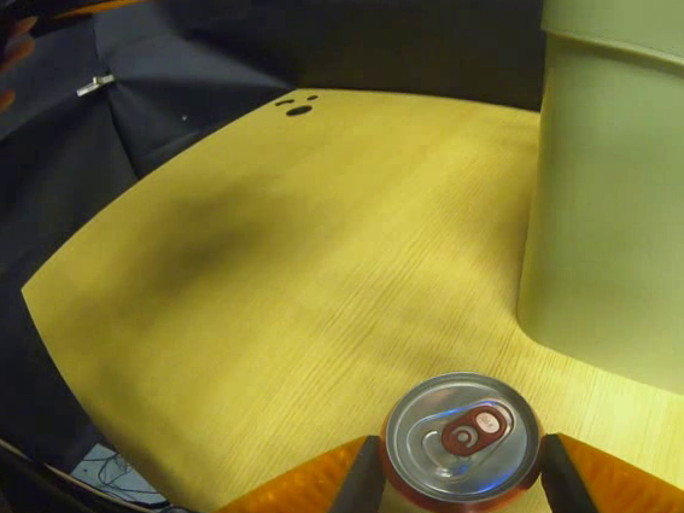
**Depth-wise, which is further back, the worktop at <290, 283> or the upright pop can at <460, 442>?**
the worktop

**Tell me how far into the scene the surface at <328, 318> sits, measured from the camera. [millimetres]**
334 millimetres

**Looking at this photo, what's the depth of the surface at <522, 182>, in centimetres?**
42 centimetres

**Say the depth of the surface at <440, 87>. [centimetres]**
64 centimetres

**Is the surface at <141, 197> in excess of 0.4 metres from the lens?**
yes

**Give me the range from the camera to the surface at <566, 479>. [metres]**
0.09 metres

